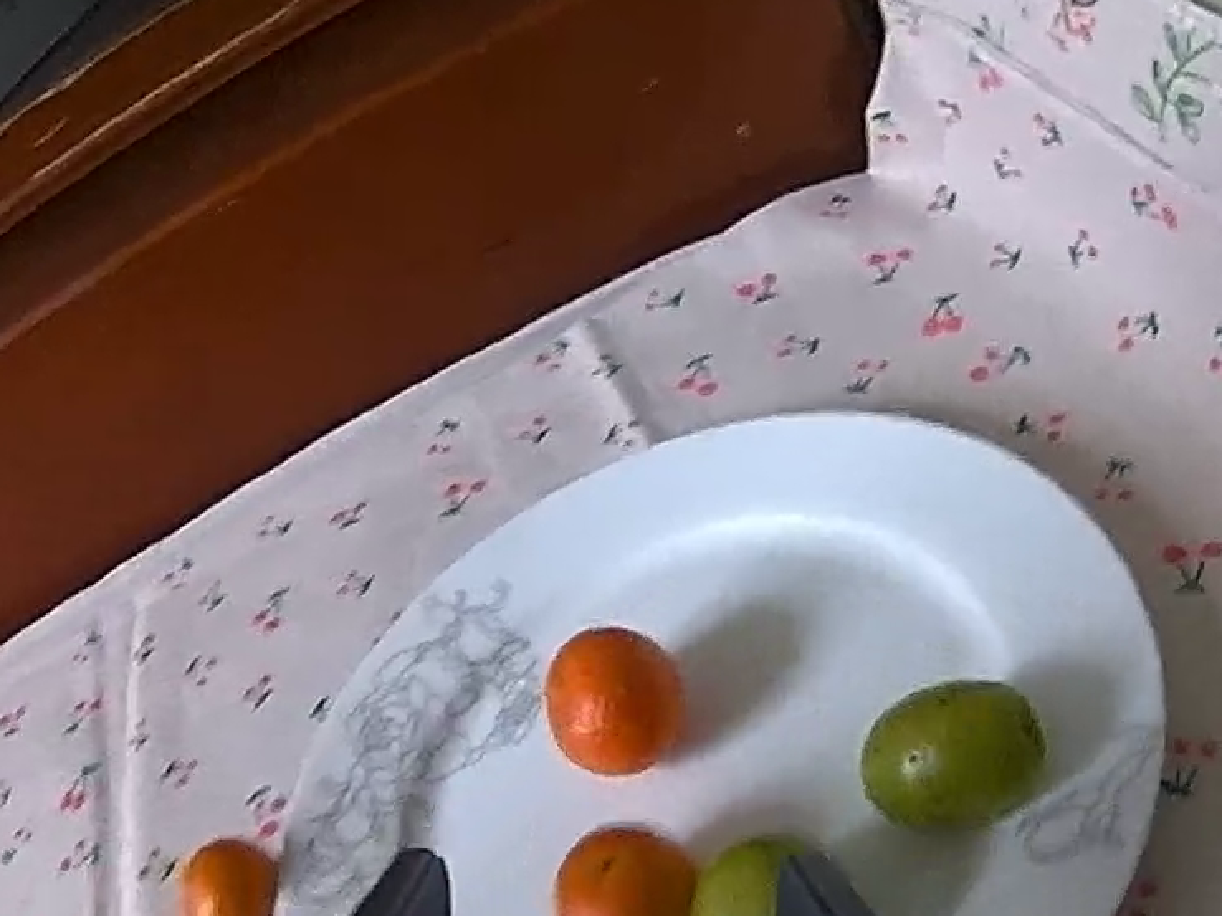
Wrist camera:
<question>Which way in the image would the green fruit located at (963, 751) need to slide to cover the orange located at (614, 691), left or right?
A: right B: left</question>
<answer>B</answer>
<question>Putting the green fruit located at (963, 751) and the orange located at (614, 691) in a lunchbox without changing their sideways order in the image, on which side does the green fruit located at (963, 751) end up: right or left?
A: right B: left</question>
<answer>A</answer>
